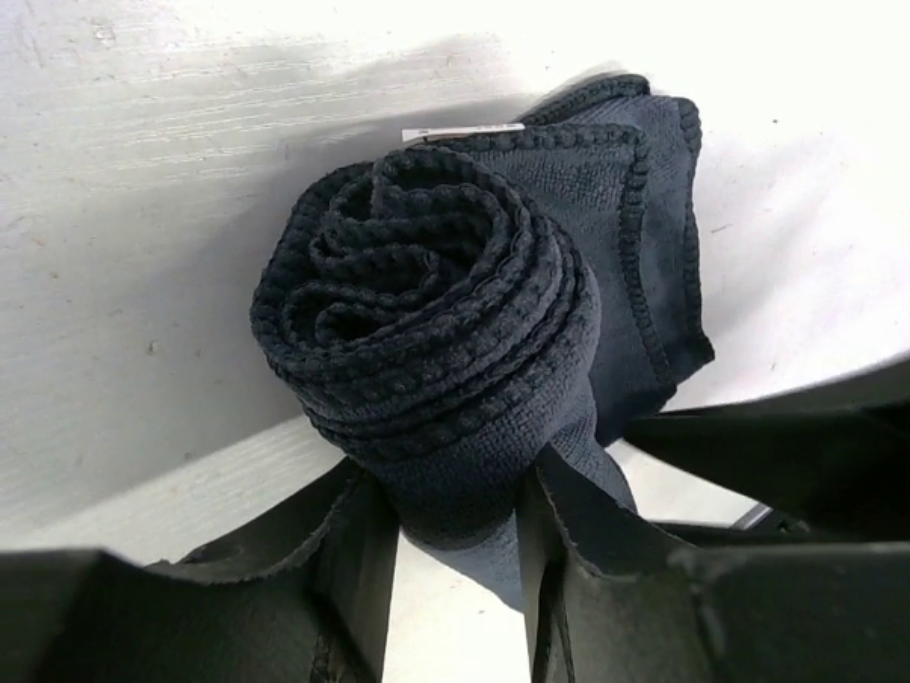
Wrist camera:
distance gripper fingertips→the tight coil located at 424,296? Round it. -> 5 centimetres
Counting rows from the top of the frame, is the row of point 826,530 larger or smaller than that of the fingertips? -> larger
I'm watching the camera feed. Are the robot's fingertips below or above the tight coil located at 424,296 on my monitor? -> below
